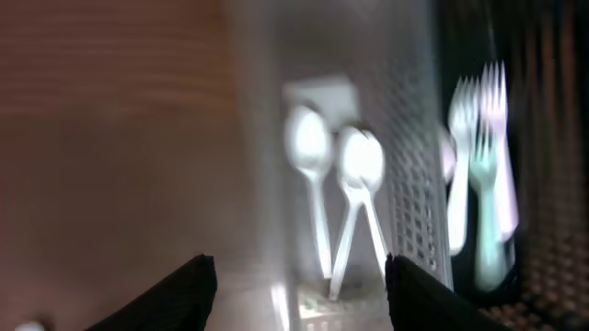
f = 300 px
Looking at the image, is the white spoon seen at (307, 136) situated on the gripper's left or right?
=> Right.
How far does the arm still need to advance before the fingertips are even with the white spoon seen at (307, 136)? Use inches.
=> Approximately 8.4 inches.
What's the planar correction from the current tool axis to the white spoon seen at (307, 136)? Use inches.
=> 0.4 inches to the right and 1.3 inches down.
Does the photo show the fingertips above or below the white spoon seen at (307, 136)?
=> Below.
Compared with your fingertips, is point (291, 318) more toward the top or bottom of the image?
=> Bottom.
